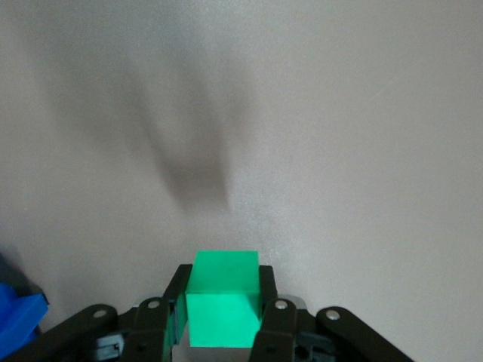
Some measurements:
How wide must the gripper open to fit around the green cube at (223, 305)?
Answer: 3.2 cm.
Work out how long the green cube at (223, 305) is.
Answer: 4.6 cm.
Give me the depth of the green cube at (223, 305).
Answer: 12.9 cm.
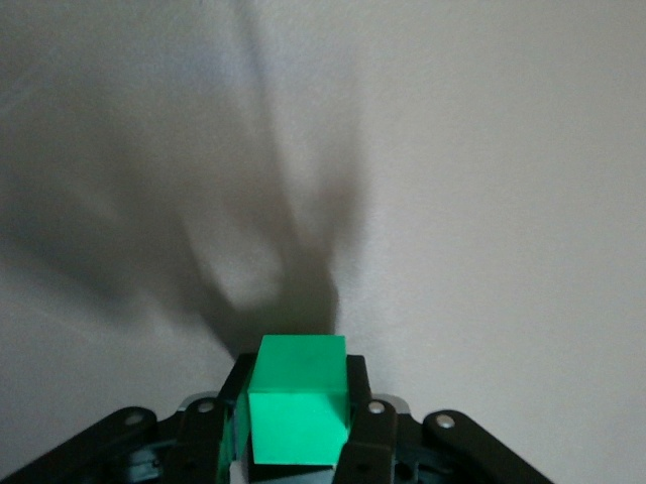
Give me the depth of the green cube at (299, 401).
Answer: 12.9 cm.
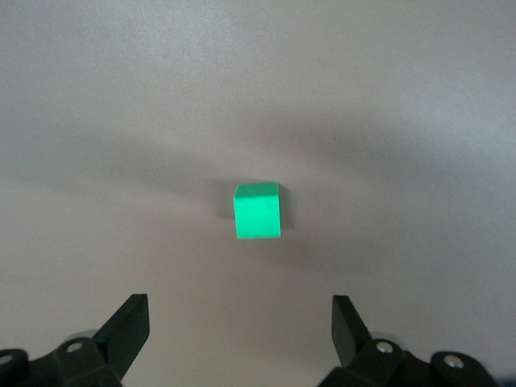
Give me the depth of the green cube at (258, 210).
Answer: 22.6 cm.
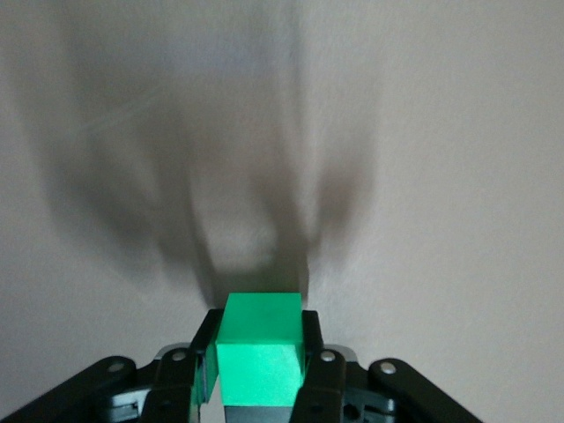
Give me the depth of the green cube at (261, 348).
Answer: 13.0 cm.
